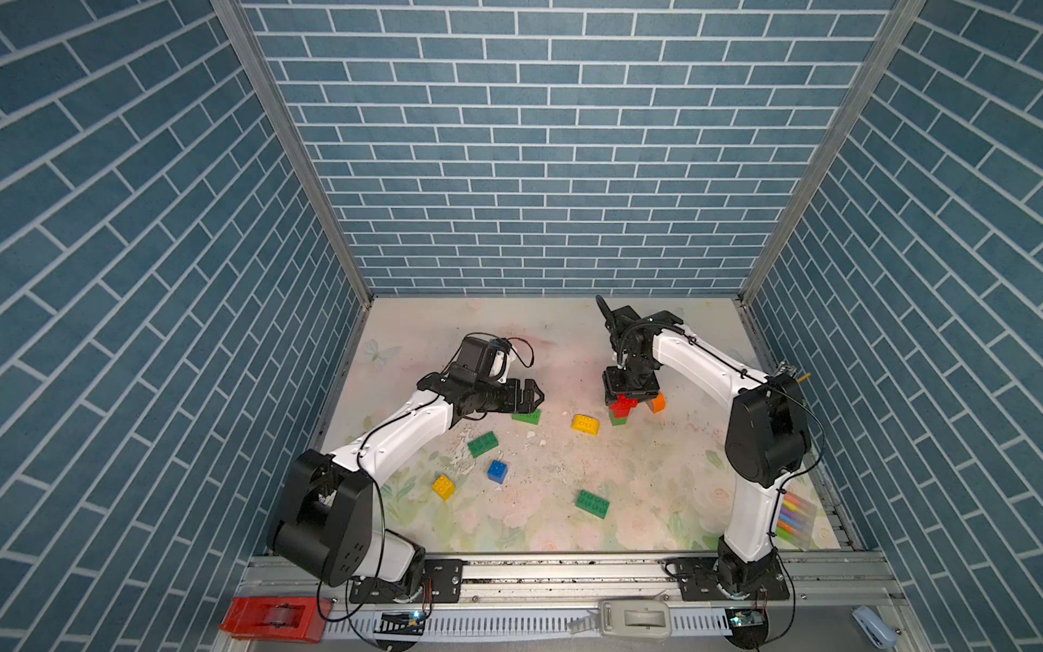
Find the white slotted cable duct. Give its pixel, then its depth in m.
(506, 622), 0.716 m
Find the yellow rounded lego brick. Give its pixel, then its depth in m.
(581, 422), 0.950 m
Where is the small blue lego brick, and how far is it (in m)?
(497, 471), 0.856 m
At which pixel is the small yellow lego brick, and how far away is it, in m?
(445, 488), 0.833 m
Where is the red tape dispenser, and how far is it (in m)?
(284, 619), 0.661 m
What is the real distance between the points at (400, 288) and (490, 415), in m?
0.684
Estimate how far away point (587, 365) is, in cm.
108.5
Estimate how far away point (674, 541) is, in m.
0.806
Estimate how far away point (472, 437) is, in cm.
94.4
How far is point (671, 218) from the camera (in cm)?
106.6
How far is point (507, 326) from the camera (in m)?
1.166
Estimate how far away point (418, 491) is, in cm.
86.2
